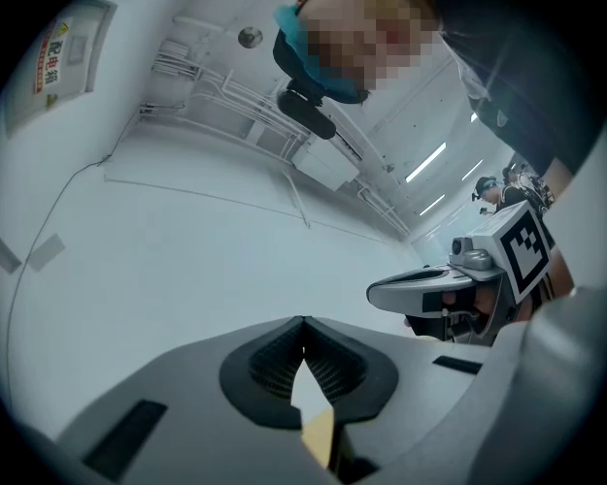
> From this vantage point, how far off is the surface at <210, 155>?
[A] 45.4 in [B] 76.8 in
[A] 45.4 in
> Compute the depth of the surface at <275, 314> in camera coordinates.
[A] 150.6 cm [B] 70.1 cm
[B] 70.1 cm
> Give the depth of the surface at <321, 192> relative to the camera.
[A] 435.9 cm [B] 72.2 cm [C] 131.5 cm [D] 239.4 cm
[D] 239.4 cm
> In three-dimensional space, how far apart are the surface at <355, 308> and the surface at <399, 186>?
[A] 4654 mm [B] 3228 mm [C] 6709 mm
[B] 3228 mm
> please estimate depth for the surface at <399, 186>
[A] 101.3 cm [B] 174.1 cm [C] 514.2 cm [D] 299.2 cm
[D] 299.2 cm
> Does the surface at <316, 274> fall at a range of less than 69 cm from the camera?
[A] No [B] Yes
[A] No
